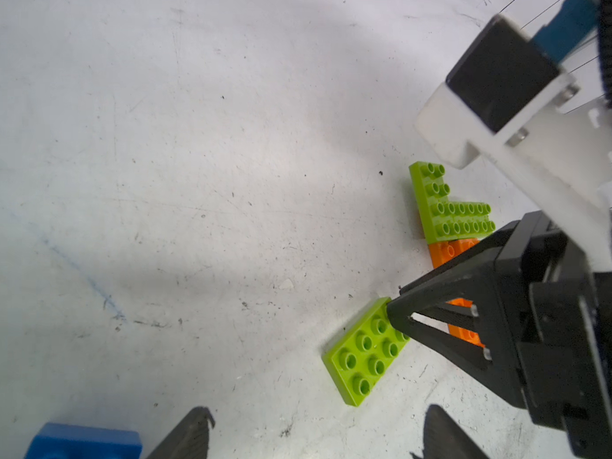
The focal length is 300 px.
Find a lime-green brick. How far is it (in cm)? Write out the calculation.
Location: (367, 350)
Edges: (347, 330), (386, 369)
Apparent size = sqrt((386 - 347)^2 + (369 - 330)^2) = 55 px
Physical size: about 3.3 cm
Depth = focal length * physical size / apparent size = 300 * 3.3 / 55 = 18.0 cm
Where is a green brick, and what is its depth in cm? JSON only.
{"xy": [453, 221], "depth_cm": 24.8}
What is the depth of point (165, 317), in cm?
13.1
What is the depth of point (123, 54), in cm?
14.6
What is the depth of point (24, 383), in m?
0.103
